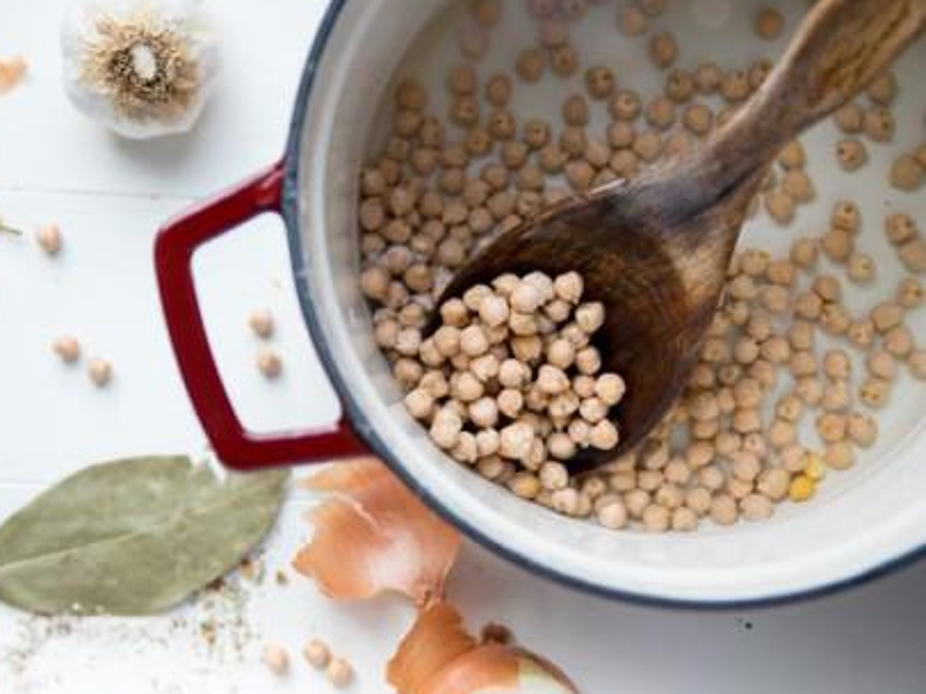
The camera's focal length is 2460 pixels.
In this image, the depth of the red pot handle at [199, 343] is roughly 69.3cm.
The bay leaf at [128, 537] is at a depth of 79.1cm.
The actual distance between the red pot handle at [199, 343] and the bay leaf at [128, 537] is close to 11.9cm.
